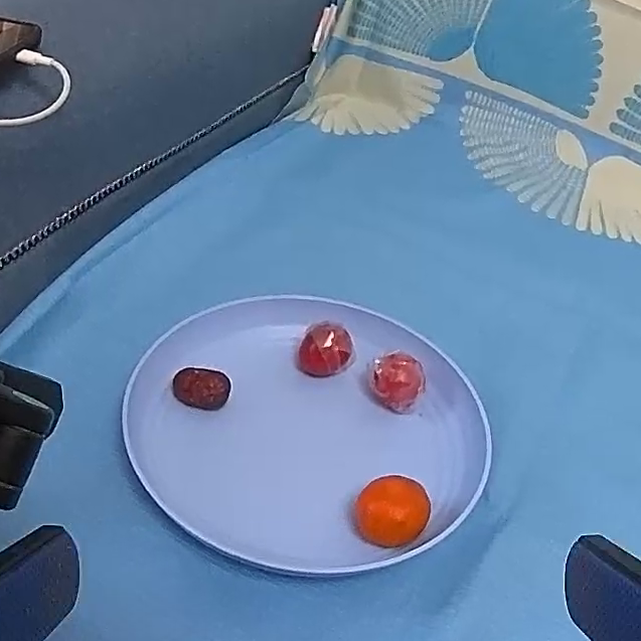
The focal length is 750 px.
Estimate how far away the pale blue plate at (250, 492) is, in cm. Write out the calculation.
True span ≈ 20.1 cm
Opposite edges: (122, 395), (488, 476)
Span in the image = √((488 − 122)² + (476 − 395)²) = 375 px
Distance = focal length × true span / span in the image = 750 × 20.1 / 375 = 40.2 cm
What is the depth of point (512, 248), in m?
0.597
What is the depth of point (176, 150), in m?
0.580
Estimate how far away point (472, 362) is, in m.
0.490
